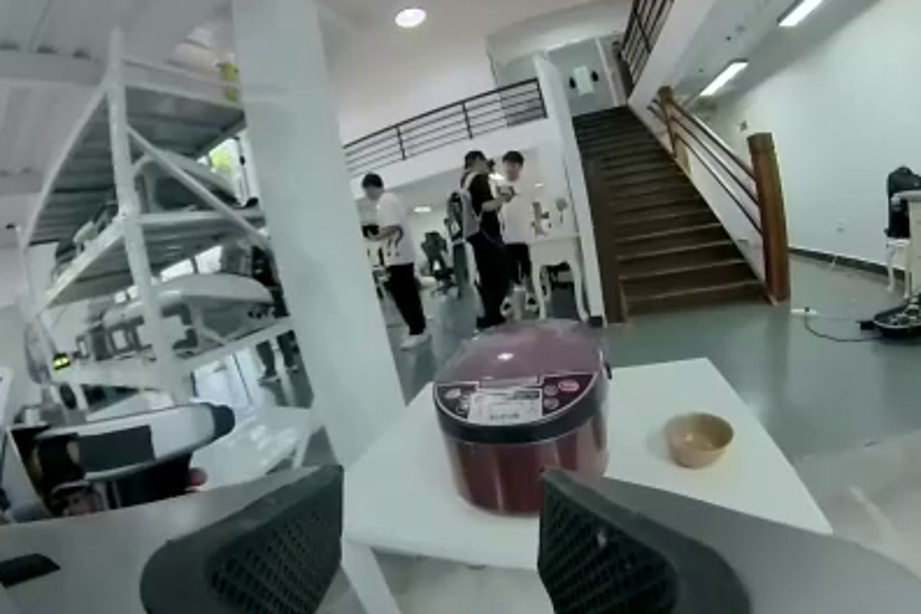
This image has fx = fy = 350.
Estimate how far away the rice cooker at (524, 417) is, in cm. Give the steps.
Physical size ≈ 20.9 cm
Opposite edges: (438, 417), (603, 417)
Size in pixels = 603 - 438 = 165 px
Depth = focal length × physical size / size in pixels = 350 × 20.9 / 165 = 44.3 cm
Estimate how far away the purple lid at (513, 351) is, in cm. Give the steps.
Physical size ≈ 23.1 cm
Opposite edges: (451, 358), (599, 342)
Size in pixels = √((599 - 451)² + (358 - 342)²) = 149 px
Depth = focal length × physical size / size in pixels = 350 × 23.1 / 149 = 54.3 cm
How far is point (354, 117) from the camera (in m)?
7.271
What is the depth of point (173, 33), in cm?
133.8
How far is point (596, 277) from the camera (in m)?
2.606
